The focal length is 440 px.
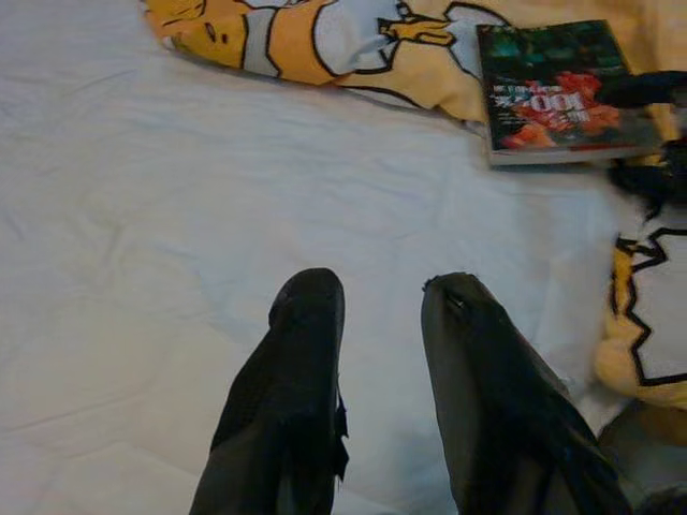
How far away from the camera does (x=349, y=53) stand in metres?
0.463

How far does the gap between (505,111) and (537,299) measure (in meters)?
0.189

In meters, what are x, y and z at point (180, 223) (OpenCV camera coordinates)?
(-0.152, -0.032, 0.402)

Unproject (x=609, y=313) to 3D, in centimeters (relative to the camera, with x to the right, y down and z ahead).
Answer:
(19.9, 4.2, 32.7)

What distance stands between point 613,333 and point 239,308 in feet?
0.928

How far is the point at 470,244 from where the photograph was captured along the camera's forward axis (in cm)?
36.5

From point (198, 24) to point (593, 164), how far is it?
471 mm

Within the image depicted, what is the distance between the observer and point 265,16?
50.3 cm

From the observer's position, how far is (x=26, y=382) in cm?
32.2

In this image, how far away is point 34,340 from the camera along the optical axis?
13.48 inches

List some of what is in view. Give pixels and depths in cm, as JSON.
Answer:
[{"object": "book", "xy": [565, 92], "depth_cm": 41.9}]

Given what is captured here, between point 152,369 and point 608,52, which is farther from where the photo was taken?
point 608,52

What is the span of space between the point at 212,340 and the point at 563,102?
0.382 meters

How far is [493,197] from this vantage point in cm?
38.9

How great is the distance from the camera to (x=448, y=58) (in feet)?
1.434

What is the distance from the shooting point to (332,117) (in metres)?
0.470

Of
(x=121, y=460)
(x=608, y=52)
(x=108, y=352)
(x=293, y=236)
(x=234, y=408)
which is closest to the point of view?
(x=234, y=408)

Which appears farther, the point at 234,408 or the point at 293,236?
the point at 293,236
